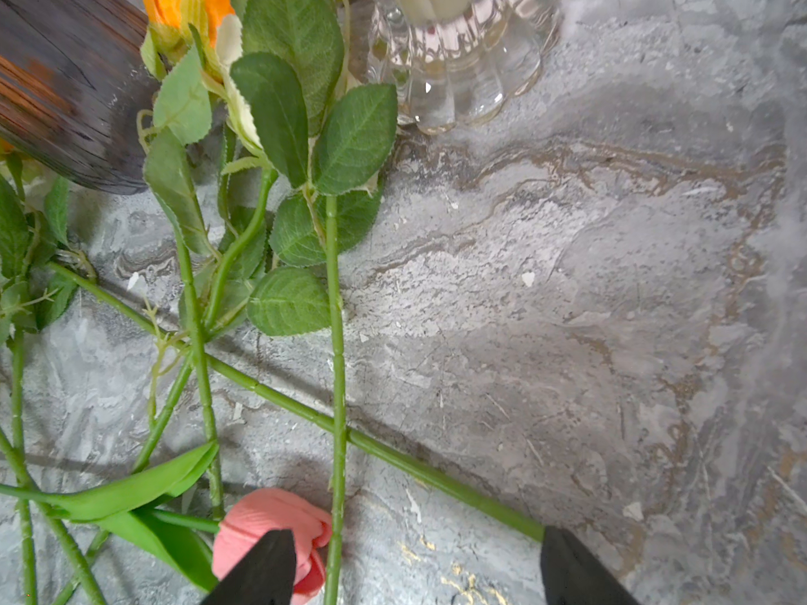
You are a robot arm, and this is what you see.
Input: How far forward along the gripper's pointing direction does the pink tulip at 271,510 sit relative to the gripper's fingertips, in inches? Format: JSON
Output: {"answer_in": 1.7}
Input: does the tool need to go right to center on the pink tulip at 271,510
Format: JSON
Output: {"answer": false}
